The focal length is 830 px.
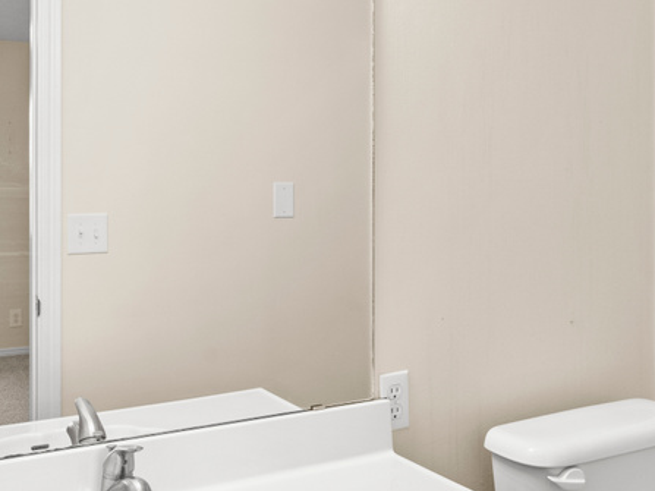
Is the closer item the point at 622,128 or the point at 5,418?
the point at 5,418

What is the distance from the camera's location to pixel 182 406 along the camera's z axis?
1.41 meters

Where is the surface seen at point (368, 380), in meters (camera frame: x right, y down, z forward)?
(0.08, 0.26, 1.59)

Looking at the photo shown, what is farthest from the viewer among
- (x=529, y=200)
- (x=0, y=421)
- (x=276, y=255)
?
(x=529, y=200)

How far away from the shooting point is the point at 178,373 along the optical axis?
4.64 feet

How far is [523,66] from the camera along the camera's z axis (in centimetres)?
180

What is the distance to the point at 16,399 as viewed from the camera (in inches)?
50.8

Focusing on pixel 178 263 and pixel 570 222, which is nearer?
pixel 178 263

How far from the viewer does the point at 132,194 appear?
4.46 feet

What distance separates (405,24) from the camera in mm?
1632

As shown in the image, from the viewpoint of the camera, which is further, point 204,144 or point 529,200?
point 529,200

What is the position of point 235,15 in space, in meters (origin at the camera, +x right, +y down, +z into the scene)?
(-0.16, -0.40, 1.44)

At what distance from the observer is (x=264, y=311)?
1.50 m

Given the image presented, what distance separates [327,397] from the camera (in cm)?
154

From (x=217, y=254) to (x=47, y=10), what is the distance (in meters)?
0.47

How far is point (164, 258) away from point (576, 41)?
109 centimetres

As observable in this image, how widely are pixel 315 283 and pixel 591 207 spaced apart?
759 mm

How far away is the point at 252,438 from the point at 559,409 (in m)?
0.80

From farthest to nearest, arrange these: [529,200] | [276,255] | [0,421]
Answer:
1. [529,200]
2. [276,255]
3. [0,421]

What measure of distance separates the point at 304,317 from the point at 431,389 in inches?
13.4

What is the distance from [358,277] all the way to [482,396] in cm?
42

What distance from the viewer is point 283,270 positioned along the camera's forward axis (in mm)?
1515

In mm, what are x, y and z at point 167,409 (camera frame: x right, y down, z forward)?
(-262, 270, 1398)
